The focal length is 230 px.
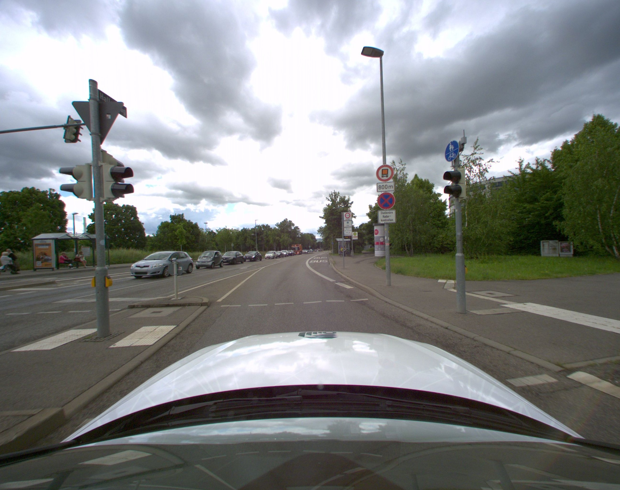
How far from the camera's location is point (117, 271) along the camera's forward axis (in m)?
18.0

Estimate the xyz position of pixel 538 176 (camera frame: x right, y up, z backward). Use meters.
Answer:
(20.61, 6.06, -21.35)

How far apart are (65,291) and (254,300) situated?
8.48m

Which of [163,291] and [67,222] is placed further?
[67,222]

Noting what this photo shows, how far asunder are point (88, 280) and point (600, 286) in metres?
22.4

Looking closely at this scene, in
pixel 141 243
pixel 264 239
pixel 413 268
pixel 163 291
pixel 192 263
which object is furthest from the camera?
pixel 264 239

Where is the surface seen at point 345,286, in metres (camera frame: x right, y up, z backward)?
(1.19, -1.63, -8.84)

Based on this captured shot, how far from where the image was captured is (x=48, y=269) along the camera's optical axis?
1680 cm

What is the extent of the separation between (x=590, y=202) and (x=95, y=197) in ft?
73.4

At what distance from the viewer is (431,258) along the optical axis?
17.4 metres

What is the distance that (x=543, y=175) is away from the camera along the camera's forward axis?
855 inches

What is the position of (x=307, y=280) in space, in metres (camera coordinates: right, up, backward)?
(-0.34, -1.74, -11.08)

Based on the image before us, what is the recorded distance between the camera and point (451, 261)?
14.2 m

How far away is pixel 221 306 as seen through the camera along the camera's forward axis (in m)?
6.41

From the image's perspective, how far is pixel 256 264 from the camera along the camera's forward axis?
2368 cm

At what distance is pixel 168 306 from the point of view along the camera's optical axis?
6039 mm

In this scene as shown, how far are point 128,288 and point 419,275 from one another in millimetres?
13015

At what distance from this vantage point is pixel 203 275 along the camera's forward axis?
14.3 metres

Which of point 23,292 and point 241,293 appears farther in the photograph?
point 23,292

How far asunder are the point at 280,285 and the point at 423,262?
10552 mm

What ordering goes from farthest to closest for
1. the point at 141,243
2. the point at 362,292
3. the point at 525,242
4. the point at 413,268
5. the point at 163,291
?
1. the point at 141,243
2. the point at 525,242
3. the point at 413,268
4. the point at 163,291
5. the point at 362,292

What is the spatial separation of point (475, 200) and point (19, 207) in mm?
46476
